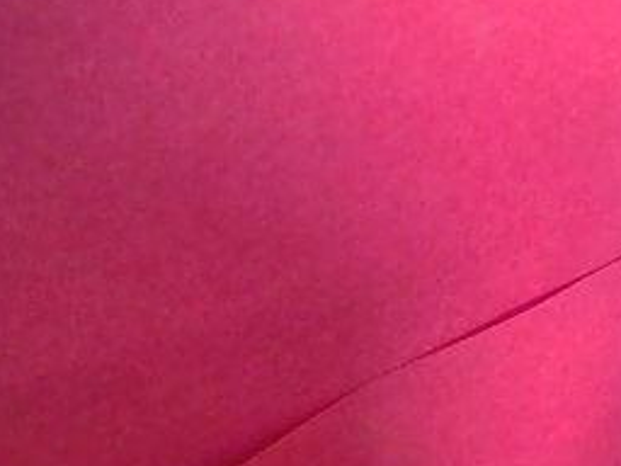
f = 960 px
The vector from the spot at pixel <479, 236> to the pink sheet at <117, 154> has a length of 35 mm.
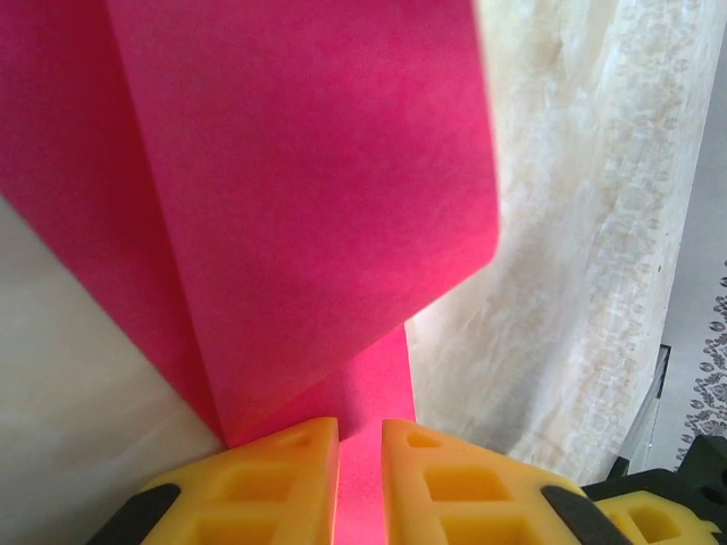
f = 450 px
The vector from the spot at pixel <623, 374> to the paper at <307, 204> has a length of 384 mm.
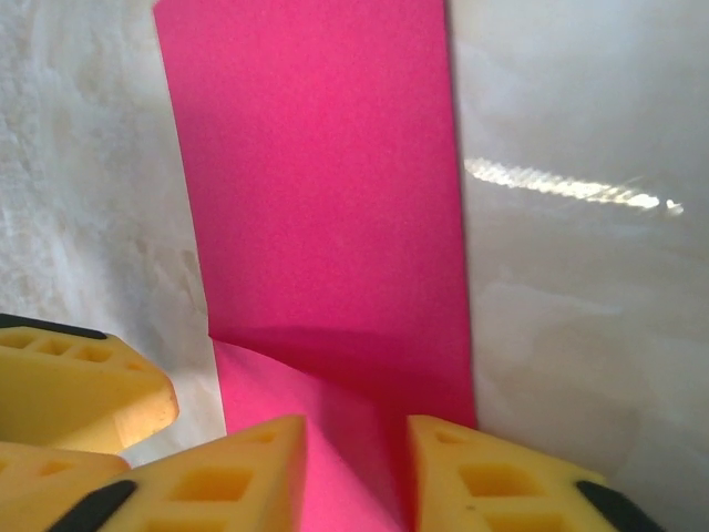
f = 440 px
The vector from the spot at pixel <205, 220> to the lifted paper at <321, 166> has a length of 53 mm.
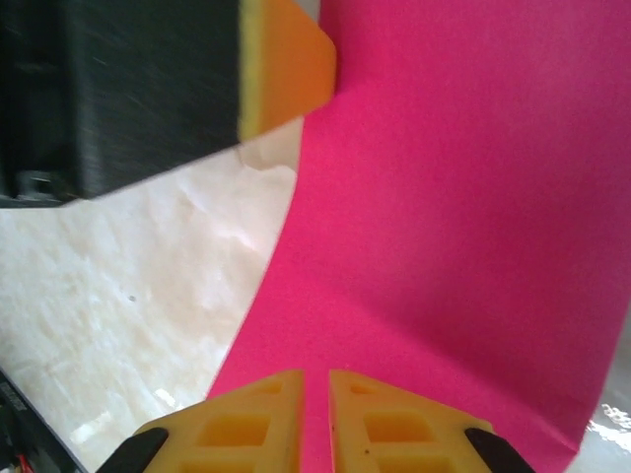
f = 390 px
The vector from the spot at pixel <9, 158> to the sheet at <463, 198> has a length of 96 mm.
